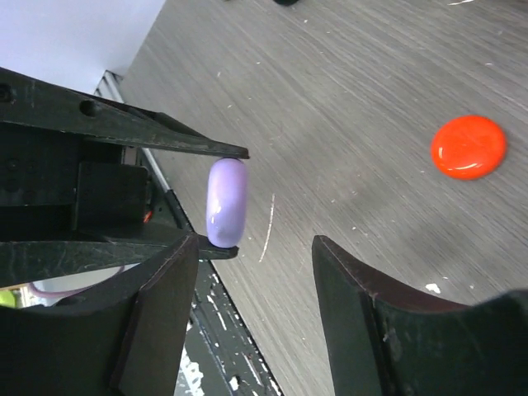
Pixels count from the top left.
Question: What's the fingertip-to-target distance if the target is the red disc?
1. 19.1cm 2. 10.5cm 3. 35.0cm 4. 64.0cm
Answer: 1

